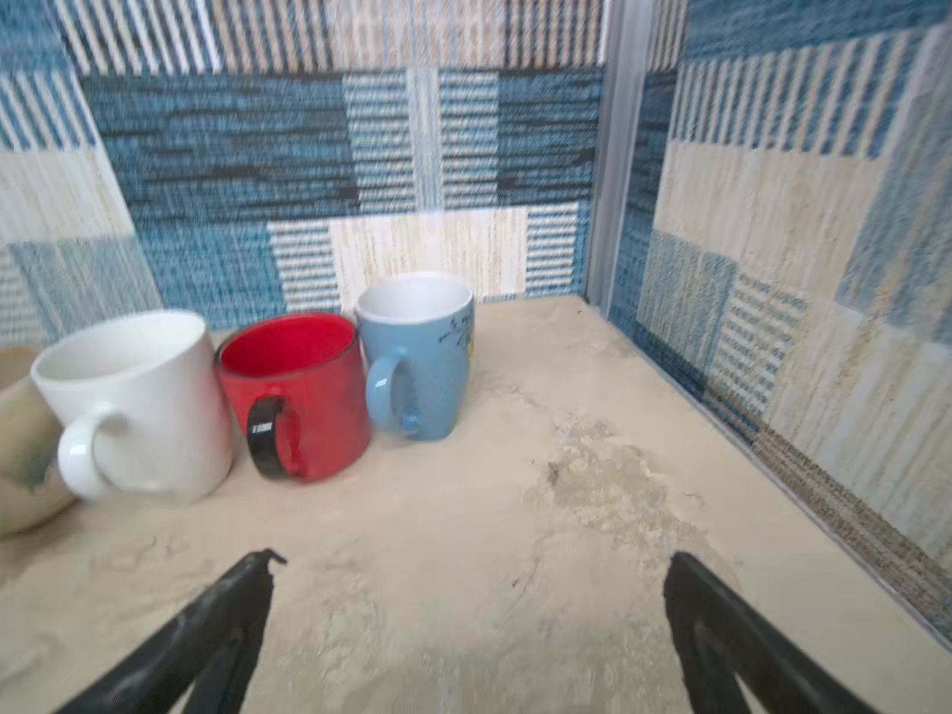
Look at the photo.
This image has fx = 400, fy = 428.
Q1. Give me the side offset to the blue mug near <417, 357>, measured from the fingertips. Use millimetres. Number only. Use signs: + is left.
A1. 29

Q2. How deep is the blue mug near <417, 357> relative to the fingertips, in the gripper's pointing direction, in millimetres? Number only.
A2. 165

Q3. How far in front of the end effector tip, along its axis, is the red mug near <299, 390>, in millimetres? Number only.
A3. 139

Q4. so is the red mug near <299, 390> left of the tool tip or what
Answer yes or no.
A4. yes

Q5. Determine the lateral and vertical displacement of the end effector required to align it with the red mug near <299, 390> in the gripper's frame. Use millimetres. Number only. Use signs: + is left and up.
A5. [96, -36]

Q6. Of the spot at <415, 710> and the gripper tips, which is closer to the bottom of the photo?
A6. the spot at <415, 710>

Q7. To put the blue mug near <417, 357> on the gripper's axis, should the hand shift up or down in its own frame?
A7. down

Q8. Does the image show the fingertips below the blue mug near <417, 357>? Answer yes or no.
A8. yes

